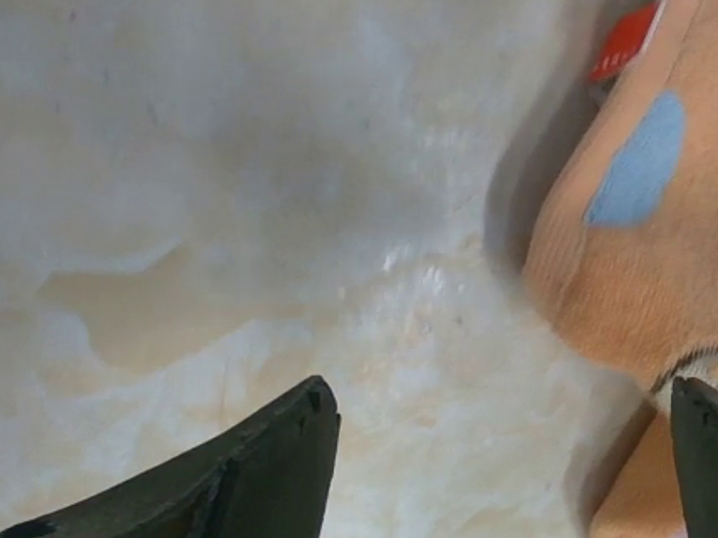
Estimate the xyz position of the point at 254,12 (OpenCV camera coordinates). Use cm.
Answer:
(-2.1, -5.3, 15.9)

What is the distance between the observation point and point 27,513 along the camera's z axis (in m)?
0.18

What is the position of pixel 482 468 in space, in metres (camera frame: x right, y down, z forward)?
(0.038, 0.062, 0.218)

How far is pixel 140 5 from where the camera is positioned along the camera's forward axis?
15.4 centimetres

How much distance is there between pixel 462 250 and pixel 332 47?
0.197 ft

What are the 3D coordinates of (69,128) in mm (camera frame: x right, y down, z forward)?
(-56, -28, 158)

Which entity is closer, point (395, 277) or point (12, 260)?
point (12, 260)

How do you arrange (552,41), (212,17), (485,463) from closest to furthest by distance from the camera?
(212,17), (552,41), (485,463)

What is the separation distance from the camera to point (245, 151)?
0.17 metres

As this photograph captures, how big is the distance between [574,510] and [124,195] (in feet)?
0.56

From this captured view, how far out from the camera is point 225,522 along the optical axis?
92 mm

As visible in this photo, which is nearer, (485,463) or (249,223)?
(249,223)

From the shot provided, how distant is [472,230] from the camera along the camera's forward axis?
0.19 meters

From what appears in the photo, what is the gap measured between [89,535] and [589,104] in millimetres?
156

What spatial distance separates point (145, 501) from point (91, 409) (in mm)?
97

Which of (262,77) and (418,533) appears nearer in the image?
(262,77)

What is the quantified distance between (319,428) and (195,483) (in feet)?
0.15

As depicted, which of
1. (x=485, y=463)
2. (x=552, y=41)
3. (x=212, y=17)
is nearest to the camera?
(x=212, y=17)

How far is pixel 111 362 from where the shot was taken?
17.7 cm

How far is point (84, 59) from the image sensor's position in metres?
0.15

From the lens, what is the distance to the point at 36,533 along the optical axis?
7.9cm

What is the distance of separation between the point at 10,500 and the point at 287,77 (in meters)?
0.12

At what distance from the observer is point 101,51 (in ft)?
0.51
